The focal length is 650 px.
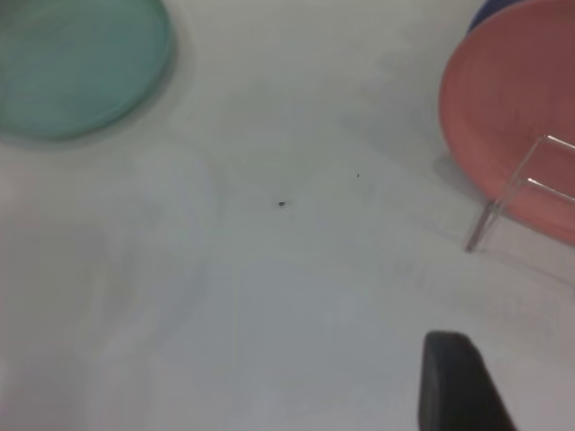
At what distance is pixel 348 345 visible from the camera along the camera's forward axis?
0.458 m

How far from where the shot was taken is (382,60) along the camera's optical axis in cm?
59.1

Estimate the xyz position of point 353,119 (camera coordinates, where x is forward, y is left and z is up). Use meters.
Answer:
(0.560, -0.057, 0.083)

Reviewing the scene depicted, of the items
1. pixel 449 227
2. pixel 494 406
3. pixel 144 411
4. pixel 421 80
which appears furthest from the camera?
pixel 421 80

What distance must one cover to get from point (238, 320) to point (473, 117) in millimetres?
221

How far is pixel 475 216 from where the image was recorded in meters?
0.502

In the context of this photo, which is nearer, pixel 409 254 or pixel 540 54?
pixel 540 54

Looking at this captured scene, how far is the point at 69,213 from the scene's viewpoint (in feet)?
1.756

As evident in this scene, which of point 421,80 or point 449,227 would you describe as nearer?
point 449,227

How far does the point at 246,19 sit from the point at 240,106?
0.107 meters

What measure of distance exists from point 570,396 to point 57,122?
0.462 m

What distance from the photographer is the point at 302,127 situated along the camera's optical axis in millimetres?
560

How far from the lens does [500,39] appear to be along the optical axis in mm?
397

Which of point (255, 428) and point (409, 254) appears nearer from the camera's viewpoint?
point (255, 428)

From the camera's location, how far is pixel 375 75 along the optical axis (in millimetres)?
583

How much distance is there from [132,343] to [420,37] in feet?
1.212

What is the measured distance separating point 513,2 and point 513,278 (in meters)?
0.196

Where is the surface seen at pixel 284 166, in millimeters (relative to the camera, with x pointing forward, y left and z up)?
(541, 3, 41)

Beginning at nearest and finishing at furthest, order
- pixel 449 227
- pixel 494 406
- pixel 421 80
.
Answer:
pixel 494 406, pixel 449 227, pixel 421 80

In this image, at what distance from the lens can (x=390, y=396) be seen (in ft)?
1.439

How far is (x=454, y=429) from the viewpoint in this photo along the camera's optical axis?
0.091 meters

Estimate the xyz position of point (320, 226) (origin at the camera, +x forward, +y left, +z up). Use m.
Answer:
(0.509, -0.026, -0.008)

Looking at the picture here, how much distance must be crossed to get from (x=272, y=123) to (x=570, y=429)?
0.323 meters
